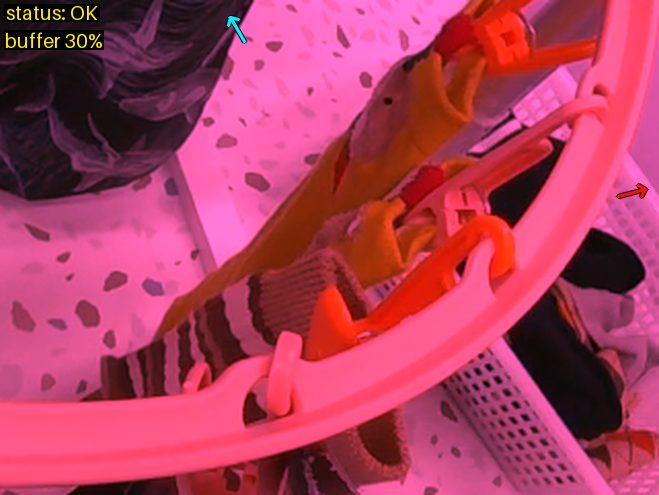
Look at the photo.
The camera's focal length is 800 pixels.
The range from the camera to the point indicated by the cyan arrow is 40.0 cm.
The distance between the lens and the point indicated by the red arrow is 74.7 cm.
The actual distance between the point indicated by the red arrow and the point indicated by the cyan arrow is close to 48.4 cm.
